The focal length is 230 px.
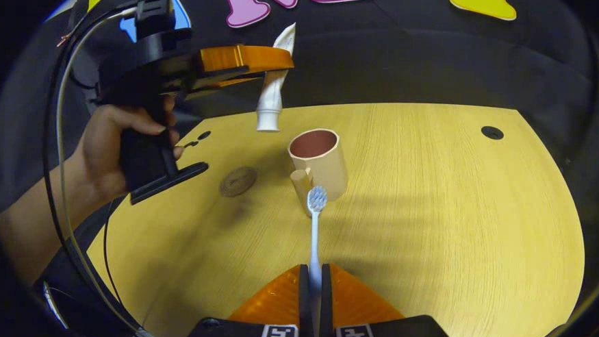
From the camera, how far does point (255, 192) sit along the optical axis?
0.424 m

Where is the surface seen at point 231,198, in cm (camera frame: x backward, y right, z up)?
(-42.9, -13.8, -7.0)

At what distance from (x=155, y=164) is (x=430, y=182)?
1.238 feet

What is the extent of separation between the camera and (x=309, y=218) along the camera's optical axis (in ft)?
1.111

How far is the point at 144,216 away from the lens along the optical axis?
463mm

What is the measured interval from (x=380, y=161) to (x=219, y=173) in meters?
0.372

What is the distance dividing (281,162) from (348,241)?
25.6 cm

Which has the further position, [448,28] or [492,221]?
[448,28]

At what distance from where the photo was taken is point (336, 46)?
1.400ft

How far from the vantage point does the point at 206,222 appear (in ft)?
1.295

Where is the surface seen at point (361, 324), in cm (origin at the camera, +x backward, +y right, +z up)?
(-6.8, 2.5, -7.5)

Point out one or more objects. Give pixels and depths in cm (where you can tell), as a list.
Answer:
- cup [318,164]: 30.3 cm
- toothpaste [272,89]
- small round coaster [237,181]: 47.0 cm
- wooden worktop [421,205]: 28.7 cm
- toothbrush [315,233]

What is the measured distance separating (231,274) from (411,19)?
2.057ft

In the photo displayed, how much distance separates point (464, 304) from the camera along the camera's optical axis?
0.151m

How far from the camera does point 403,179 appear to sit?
339mm

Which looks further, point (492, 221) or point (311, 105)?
point (311, 105)

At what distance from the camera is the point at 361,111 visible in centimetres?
55.1

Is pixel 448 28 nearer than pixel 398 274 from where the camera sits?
No
